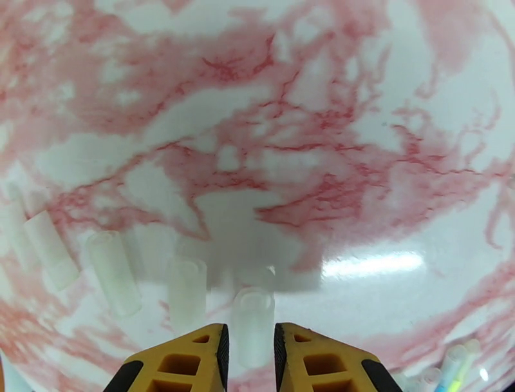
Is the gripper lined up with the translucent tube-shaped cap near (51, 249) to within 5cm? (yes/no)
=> no
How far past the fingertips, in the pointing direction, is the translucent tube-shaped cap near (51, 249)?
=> about 19mm
